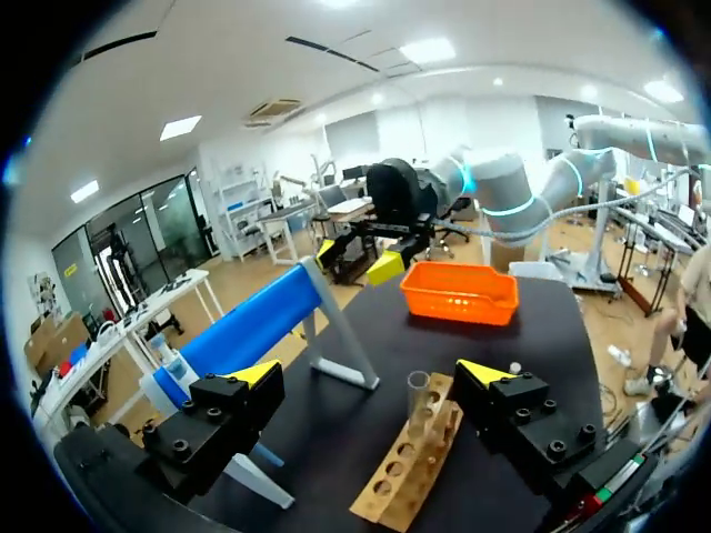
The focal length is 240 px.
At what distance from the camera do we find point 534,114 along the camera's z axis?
3.02 meters

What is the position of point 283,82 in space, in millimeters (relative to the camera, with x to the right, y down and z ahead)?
(-1114, -2619, 2209)

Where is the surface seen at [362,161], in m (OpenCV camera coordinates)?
(-0.105, -3.013, 5.614)

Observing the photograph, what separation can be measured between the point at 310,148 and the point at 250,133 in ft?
6.04

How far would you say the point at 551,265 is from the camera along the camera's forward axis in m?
1.48

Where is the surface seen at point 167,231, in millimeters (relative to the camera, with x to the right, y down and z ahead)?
(-4530, -1044, 3852)

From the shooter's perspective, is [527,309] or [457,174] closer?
[457,174]

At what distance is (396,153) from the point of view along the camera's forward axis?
16.564 feet

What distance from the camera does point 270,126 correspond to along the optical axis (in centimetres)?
402.1

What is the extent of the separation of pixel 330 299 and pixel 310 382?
22.8 centimetres

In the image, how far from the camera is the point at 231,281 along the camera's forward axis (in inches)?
127.36

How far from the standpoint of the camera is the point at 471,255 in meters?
2.48

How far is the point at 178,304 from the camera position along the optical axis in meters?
2.90

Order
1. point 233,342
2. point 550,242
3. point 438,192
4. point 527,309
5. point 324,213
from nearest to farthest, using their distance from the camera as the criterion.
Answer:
point 233,342, point 438,192, point 527,309, point 324,213, point 550,242

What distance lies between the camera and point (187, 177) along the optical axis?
400.0 centimetres

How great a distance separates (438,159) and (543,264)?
5.744 ft

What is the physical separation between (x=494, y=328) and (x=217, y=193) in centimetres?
490.2

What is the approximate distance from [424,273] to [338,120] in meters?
6.20

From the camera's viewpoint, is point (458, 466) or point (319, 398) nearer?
point (458, 466)

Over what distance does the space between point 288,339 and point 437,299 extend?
158.0cm

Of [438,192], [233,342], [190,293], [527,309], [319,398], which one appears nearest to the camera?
[233,342]

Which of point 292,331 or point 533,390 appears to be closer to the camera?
point 533,390

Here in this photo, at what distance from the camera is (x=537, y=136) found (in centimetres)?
325.0
